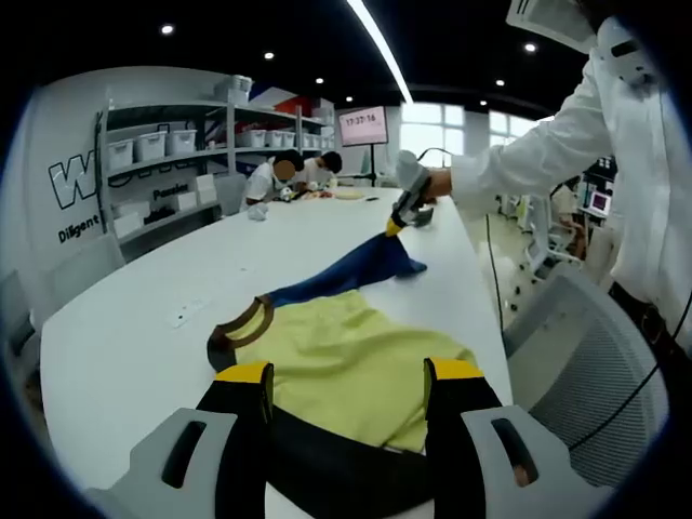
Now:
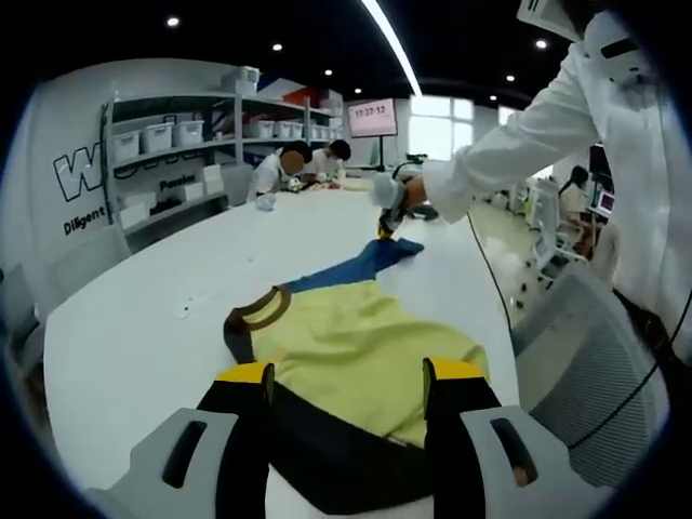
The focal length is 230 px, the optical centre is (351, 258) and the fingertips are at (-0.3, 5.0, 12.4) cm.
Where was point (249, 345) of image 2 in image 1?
[233, 363]
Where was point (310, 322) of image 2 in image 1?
[294, 337]
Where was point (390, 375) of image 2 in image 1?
[378, 386]
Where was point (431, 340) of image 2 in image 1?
[419, 348]
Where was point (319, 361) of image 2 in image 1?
[305, 376]
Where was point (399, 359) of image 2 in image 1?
[386, 369]
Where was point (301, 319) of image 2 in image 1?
[284, 334]
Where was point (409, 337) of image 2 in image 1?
[395, 347]
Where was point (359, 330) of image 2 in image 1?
[344, 342]
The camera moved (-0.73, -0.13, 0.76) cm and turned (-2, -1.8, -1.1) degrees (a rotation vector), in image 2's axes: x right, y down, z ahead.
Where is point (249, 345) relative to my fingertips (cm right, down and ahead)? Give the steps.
In image 1: (233, 363)
Lens distortion: too large to triangulate
Estimated depth ≈ 29.3 cm
Right of the camera ≈ -14.8 cm
Down from the camera ≈ 12.7 cm
From the fingertips = (right, down, depth) - fingertips = (-14.8, 12.7, 29.3) - (-0.3, 5.0, 12.4) = (-14.5, 7.7, 16.9) cm
Is that point where the fingertips would close? no
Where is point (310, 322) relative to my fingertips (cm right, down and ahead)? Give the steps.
In image 1: (294, 337)
Lens distortion: small
With the camera's turn undone = (294, 337) rotated by (2, 1.8, 1.1) degrees = (301, 327)
Parallax in x = 301 - 310 = -9 px, too small to triangulate
Estimated depth ≈ 34.6 cm
Right of the camera ≈ -6.3 cm
Down from the camera ≈ 10.0 cm
From the fingertips = (right, down, depth) - fingertips = (-6.3, 10.0, 34.6) - (-0.3, 5.0, 12.4) = (-6.0, 5.0, 22.2) cm
Is that point where the fingertips would close? no
